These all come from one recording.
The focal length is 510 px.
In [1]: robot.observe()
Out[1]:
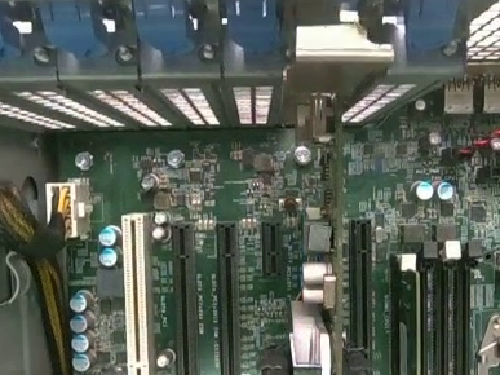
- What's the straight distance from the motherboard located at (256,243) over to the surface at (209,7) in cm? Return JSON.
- {"value_cm": 13.0}
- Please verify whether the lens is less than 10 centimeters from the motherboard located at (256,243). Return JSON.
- {"value": false}
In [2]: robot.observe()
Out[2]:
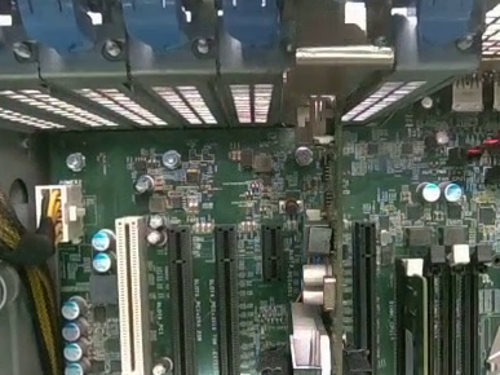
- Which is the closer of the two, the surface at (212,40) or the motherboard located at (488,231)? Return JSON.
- {"value": "surface at (212,40)"}
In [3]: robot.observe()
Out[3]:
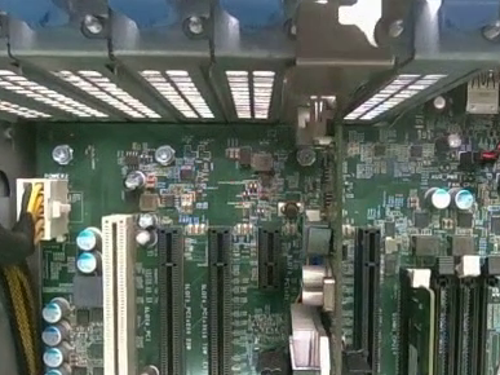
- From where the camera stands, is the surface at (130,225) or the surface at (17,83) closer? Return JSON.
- {"value": "surface at (17,83)"}
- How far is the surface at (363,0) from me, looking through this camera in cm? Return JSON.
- {"value_cm": 10.5}
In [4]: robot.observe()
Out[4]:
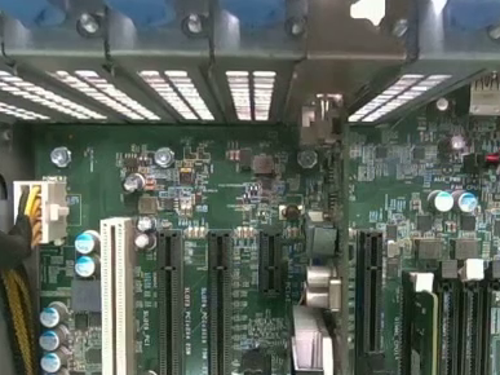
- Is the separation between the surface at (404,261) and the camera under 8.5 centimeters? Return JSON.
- {"value": false}
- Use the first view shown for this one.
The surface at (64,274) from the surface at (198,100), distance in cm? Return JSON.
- {"value_cm": 12.1}
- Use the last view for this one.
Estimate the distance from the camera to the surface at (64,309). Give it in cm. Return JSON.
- {"value_cm": 20.8}
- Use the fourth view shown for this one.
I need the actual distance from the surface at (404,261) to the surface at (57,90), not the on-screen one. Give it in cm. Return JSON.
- {"value_cm": 14.5}
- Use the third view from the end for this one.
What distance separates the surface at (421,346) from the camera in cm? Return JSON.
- {"value_cm": 20.8}
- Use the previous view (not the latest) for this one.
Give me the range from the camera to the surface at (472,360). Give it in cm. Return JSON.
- {"value_cm": 20.6}
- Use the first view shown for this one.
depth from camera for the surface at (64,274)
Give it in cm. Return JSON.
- {"value_cm": 23.5}
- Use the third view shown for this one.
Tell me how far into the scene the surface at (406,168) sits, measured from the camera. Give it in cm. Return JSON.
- {"value_cm": 21.0}
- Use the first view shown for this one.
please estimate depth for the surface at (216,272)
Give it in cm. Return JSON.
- {"value_cm": 23.4}
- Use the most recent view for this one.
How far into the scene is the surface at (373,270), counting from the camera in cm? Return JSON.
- {"value_cm": 20.1}
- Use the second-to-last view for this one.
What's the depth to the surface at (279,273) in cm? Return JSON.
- {"value_cm": 20.8}
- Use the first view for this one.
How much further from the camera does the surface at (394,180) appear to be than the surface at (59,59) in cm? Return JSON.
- {"value_cm": 10.6}
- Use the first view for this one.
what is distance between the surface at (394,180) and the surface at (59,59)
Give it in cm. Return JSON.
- {"value_cm": 15.8}
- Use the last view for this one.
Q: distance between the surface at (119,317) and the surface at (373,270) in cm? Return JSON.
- {"value_cm": 10.2}
